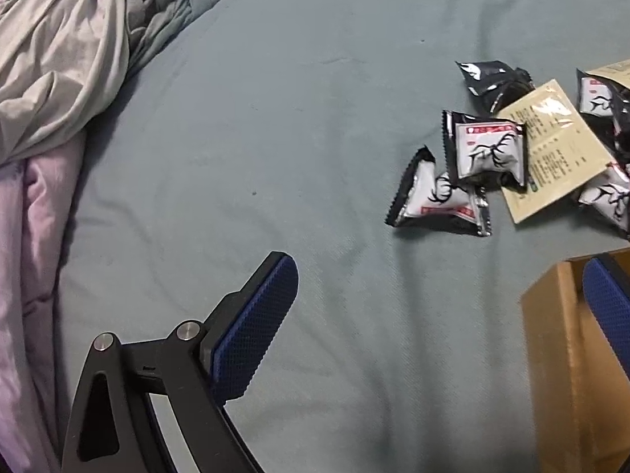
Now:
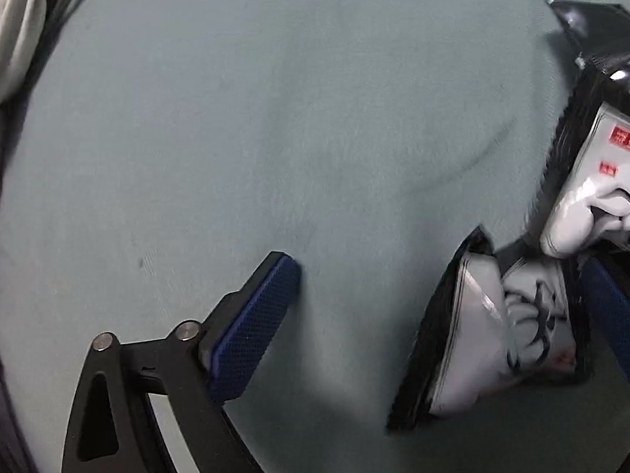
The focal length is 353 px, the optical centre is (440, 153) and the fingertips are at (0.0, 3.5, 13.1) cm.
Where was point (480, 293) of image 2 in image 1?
[425, 173]
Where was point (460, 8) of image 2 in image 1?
[421, 72]
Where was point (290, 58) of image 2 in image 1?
[336, 97]
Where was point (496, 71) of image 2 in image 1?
[438, 99]
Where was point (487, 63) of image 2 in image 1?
[434, 96]
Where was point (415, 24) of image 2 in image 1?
[398, 80]
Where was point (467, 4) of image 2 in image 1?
[425, 69]
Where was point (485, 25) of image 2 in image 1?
[433, 79]
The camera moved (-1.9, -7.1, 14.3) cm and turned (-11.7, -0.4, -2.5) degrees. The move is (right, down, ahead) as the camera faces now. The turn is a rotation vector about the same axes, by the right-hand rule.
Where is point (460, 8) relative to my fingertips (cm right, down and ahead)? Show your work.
Match in image 1: (421, 72)
Lens distortion: too large to triangulate
Depth ≈ 15.3 cm
Right of the camera ≈ 0.9 cm
Down from the camera ≈ -6.7 cm
From the fingertips = (right, down, depth) - fingertips = (0.9, -6.7, 15.3) - (0.0, 3.5, 13.1) = (0.9, -10.2, 2.2) cm
Is that point where the fingertips would close? no
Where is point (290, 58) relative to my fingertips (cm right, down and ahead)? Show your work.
Match in image 1: (336, 97)
Lens distortion: too large to triangulate
Depth ≈ 14.5 cm
Right of the camera ≈ -6.8 cm
Down from the camera ≈ -4.3 cm
From the fingertips = (right, down, depth) - fingertips = (-6.8, -4.3, 14.5) - (0.0, 3.5, 13.1) = (-6.8, -7.8, 1.4) cm
Is that point where the fingertips would close? no
